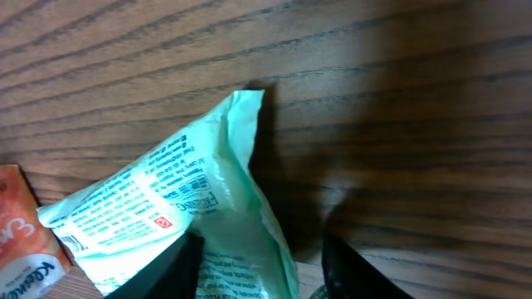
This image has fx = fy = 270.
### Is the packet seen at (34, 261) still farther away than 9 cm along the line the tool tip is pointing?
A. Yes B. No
B.

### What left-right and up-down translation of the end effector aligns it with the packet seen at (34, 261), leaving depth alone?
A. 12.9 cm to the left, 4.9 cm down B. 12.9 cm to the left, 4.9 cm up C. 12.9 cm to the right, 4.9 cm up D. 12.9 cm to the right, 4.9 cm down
A.

